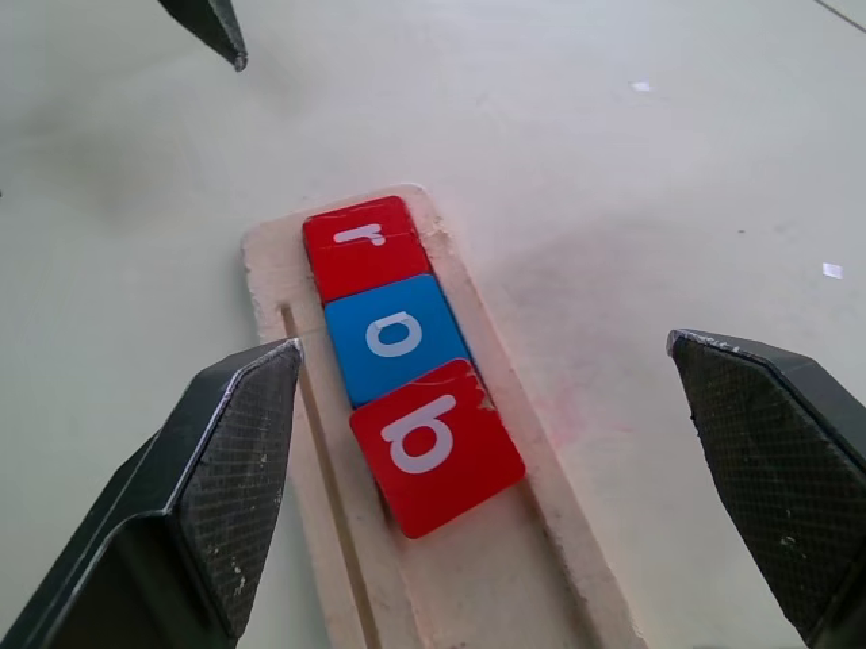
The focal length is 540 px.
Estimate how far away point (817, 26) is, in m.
0.21
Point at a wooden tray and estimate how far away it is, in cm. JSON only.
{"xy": [448, 569], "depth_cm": 11.6}
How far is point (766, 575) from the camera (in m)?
0.07
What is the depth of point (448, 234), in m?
0.16
